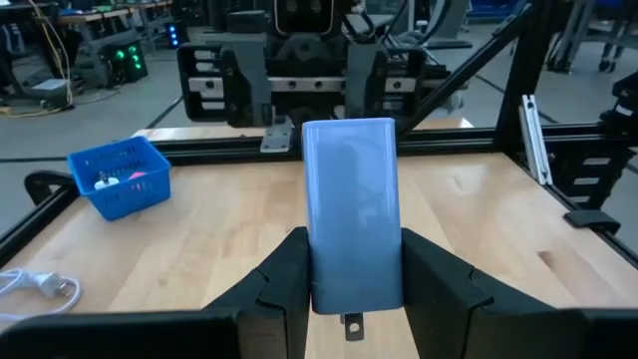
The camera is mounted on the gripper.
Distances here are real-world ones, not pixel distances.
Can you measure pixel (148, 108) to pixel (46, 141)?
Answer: 94 centimeters
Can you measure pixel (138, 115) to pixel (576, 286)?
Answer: 370 centimeters
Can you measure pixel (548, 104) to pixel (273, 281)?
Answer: 342 centimeters
